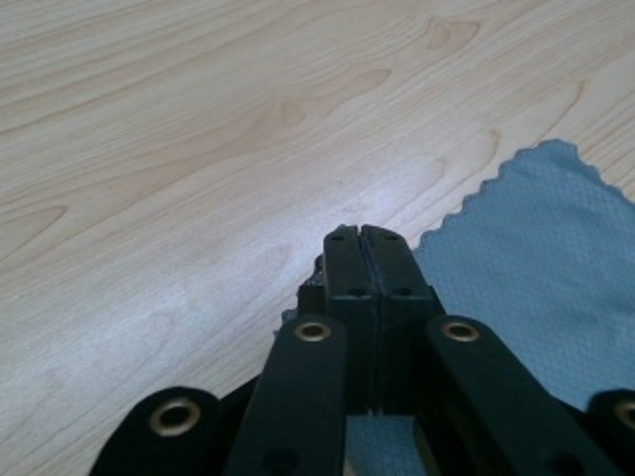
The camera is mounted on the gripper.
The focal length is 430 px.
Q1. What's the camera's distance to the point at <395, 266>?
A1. 0.094 m

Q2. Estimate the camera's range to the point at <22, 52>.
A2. 0.206 m

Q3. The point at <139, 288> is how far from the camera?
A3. 0.161 m

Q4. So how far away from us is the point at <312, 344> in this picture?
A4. 0.071 m

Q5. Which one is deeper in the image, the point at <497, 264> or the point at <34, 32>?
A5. The point at <34, 32>

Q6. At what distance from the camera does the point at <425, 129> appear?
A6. 0.204 m

